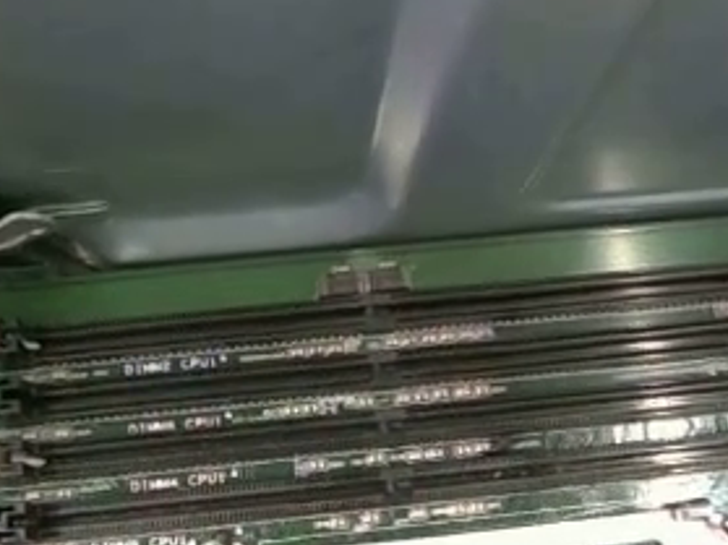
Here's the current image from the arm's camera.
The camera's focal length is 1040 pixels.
depth of the surface at (x=437, y=470)
[cm] Format: JSON Answer: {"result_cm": 17.9}
Quick check: how far is the surface at (x=651, y=113) from the surface at (x=437, y=470) in cm? Format: JSON Answer: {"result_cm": 6.9}
Out of the surface at (x=585, y=428) and the surface at (x=504, y=50), which is closer in? Format: JSON Answer: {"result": "surface at (x=504, y=50)"}
Tell me if the surface at (x=452, y=543) is nearer to the camera than 40 centimeters. Format: JSON Answer: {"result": true}
